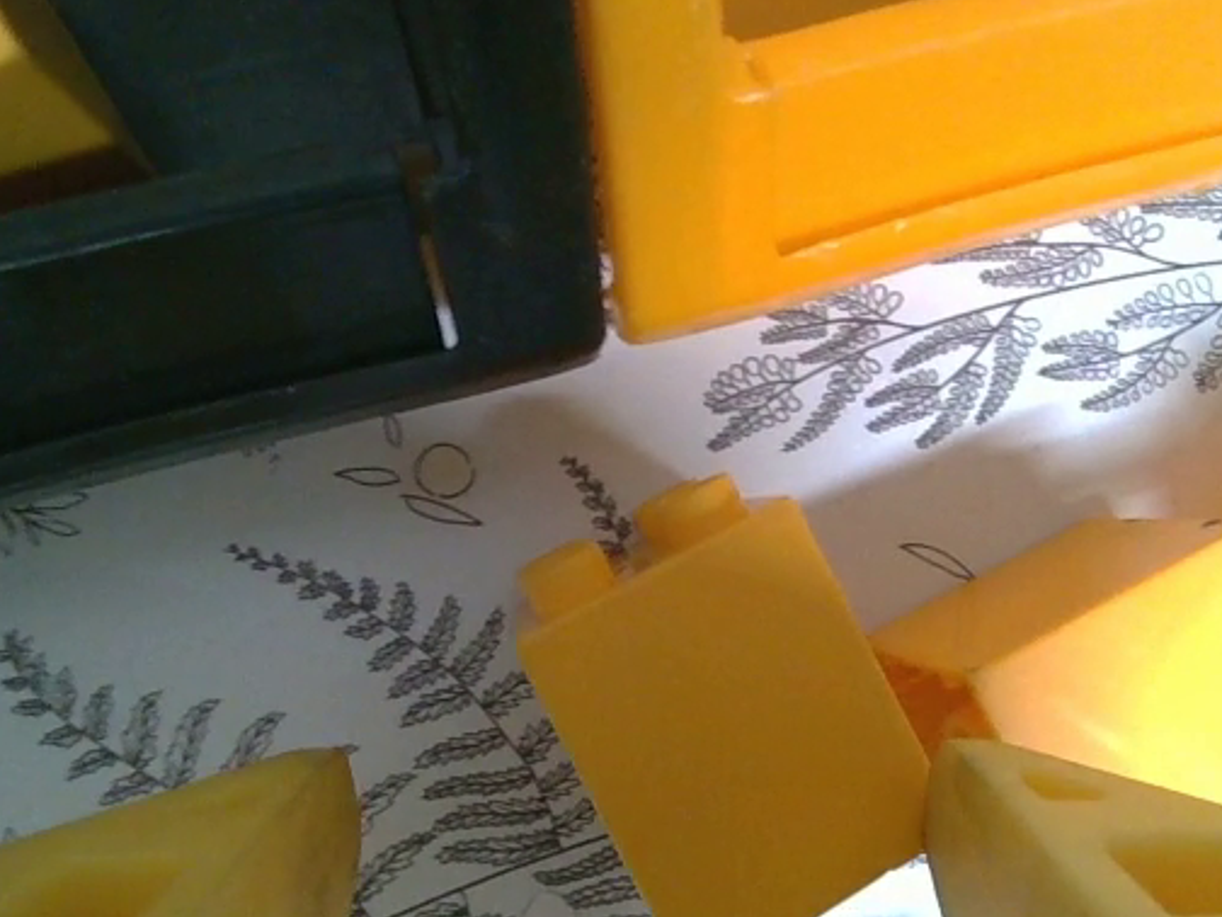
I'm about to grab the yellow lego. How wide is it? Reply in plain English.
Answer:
roughly 3.1 cm
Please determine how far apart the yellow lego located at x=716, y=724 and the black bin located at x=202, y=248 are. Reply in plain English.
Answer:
Around 6.4 cm.
